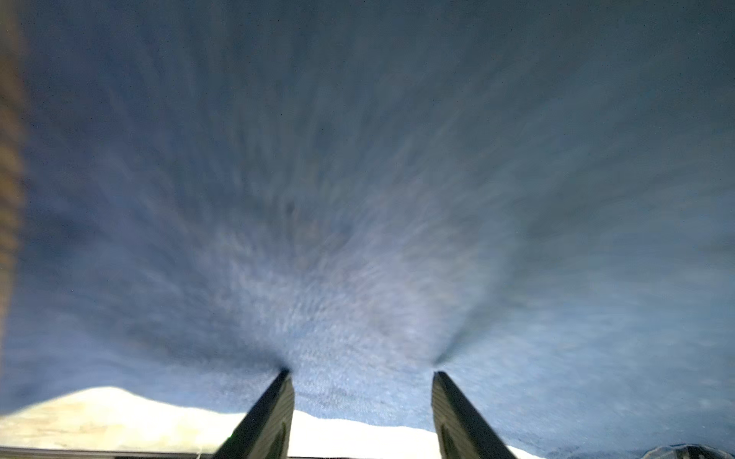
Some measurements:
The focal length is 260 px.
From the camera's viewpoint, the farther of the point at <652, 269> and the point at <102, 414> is the point at <102, 414>.
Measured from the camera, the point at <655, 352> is 3.7 in away.
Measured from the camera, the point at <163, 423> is 6.6 in away.
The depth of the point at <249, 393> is 5.1 in.
